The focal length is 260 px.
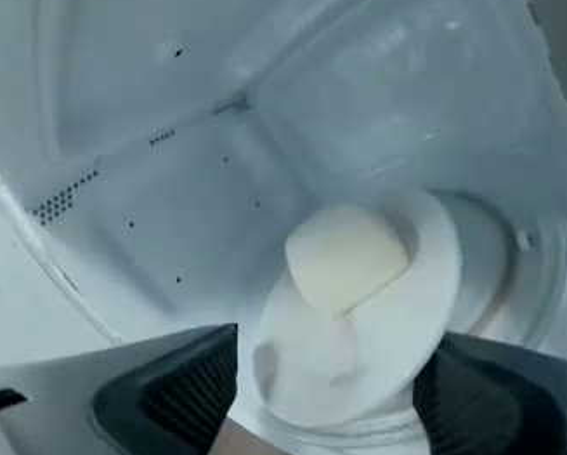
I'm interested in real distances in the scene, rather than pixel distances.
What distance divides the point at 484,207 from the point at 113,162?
0.927ft

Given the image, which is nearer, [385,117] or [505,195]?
[505,195]

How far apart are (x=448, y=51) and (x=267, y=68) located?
0.19 meters

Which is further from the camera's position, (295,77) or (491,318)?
(295,77)

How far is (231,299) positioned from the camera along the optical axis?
25.4cm

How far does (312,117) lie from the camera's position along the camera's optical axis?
0.967 feet

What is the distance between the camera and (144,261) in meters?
0.21

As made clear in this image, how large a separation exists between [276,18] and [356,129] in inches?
5.73

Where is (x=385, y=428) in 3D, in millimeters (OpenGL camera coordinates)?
(38, -82, -88)

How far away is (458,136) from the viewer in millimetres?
213

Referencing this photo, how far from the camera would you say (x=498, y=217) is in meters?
0.13

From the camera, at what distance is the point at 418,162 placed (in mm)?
249

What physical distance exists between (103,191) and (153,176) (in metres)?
0.05

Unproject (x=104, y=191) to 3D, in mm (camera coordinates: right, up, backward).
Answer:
(-145, 26, -196)

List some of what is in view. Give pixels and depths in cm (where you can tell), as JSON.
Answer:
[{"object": "turntable", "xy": [548, 270], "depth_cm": 8.3}, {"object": "dish", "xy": [356, 304]}]

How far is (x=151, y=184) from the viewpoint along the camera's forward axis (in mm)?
228

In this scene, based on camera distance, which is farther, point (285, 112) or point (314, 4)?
point (285, 112)

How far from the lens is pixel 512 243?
0.11m
